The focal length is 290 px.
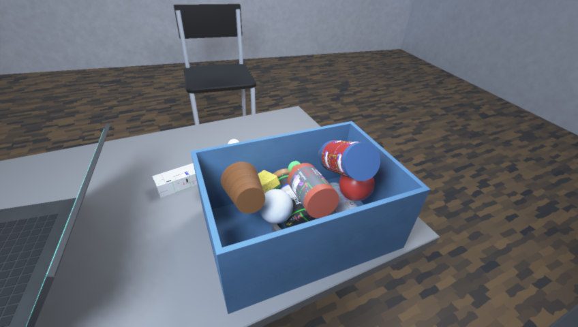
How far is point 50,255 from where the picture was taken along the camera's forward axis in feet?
1.829

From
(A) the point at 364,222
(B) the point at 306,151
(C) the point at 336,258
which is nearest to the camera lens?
(A) the point at 364,222

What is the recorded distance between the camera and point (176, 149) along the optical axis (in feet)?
2.861

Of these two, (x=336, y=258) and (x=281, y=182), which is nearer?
(x=336, y=258)

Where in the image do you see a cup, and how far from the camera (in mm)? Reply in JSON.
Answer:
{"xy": [243, 187], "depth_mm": 479}

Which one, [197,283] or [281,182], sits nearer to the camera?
[197,283]

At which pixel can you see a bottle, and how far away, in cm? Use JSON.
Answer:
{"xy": [312, 189], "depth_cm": 51.0}

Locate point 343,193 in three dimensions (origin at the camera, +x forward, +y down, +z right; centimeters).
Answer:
(60.7, 6.4, 11.4)

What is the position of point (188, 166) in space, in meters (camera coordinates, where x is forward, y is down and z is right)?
(0.748, 0.008, -0.261)

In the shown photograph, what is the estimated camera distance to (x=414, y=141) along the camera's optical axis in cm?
223.7

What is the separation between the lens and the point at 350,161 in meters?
0.498

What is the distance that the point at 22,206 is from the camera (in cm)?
65.3

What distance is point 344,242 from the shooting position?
0.507 meters

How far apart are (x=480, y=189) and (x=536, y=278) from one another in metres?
0.610

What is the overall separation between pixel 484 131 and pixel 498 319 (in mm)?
1701

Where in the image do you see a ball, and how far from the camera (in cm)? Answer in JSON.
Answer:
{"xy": [277, 206], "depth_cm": 53.1}

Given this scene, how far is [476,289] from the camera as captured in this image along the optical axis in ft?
4.198

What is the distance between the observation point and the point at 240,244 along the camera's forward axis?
406 millimetres

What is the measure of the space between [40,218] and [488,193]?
212.6cm

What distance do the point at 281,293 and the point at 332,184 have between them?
25.8 centimetres
